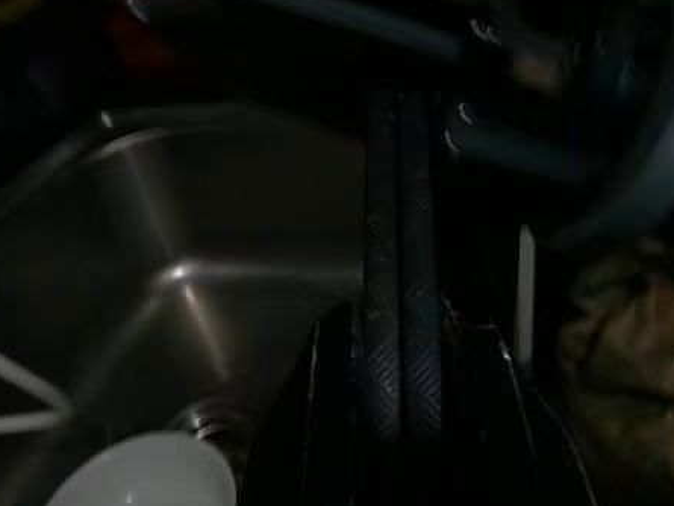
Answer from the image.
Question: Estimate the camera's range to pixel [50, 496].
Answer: ~497 millimeters

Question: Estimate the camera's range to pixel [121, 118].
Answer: ~645 millimeters

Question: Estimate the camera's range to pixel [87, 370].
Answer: ~584 millimeters

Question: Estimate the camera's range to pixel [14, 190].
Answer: ~559 millimeters

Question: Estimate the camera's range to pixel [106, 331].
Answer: ~610 millimeters

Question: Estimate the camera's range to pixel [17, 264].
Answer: ~536 millimeters

